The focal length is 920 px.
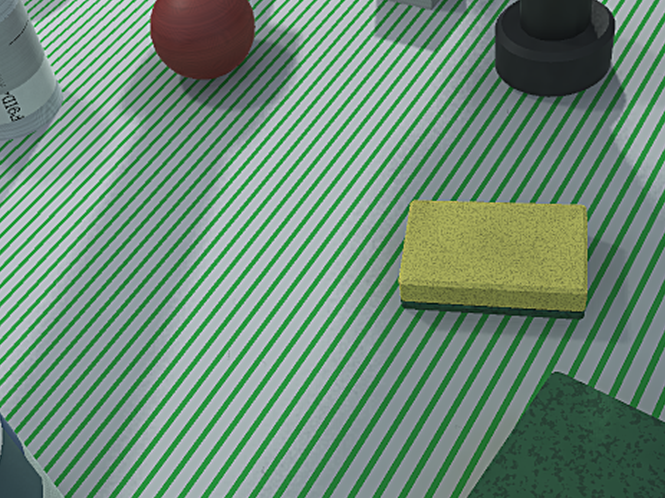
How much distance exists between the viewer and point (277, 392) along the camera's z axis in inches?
18.72

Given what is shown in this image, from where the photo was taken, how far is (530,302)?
47.7cm

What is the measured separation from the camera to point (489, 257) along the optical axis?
486 millimetres

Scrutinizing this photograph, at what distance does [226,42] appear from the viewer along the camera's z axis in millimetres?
613

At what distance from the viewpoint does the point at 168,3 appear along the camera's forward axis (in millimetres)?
610

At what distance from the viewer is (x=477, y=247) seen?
0.491 m

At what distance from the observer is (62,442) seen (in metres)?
0.470

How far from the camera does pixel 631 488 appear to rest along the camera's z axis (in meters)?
0.382
